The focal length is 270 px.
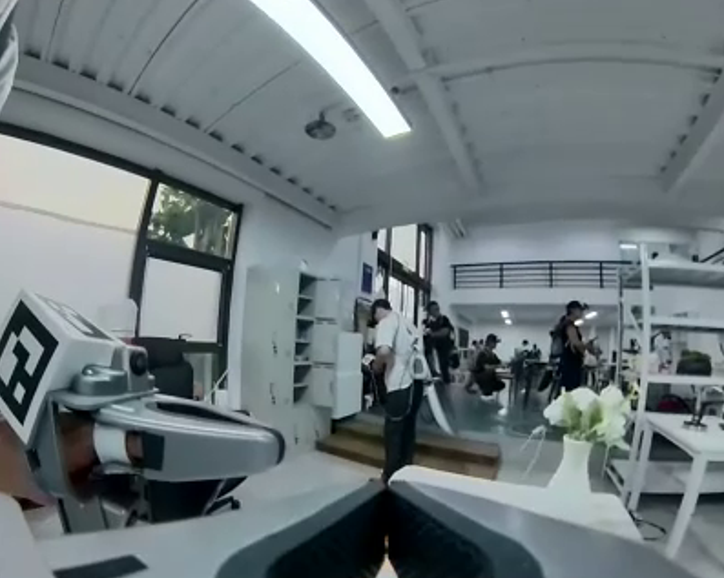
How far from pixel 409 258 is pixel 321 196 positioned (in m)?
1.82

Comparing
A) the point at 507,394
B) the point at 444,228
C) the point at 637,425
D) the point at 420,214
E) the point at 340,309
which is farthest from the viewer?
the point at 444,228

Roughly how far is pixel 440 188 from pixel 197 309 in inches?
109.85

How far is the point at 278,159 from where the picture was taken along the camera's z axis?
2641 millimetres

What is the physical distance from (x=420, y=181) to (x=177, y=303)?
8.834ft

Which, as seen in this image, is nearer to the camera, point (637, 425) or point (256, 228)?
point (637, 425)

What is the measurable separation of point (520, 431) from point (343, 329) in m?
2.45

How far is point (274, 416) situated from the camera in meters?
2.21

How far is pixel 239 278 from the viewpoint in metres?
2.70

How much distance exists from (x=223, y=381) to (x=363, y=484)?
9.283ft

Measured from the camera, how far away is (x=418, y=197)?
10.487 ft

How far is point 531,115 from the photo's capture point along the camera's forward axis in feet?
5.79

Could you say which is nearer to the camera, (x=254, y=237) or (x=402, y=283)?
(x=254, y=237)

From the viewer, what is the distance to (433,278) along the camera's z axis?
4560 mm

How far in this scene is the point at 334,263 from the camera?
3.79 meters

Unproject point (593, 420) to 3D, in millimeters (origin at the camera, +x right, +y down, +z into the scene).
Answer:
(402, 213, 339)

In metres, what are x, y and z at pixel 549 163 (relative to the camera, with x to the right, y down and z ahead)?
(1.705, -1.263, 2.201)

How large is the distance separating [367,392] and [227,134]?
3.22 m

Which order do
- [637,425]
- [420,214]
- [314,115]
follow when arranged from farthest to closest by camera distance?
[420,214]
[314,115]
[637,425]

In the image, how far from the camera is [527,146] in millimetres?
2089

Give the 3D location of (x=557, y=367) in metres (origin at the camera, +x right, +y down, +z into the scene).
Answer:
(2.331, 0.864, 2.694)

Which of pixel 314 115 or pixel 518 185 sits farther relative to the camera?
pixel 518 185

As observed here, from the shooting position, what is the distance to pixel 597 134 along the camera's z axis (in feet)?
5.55
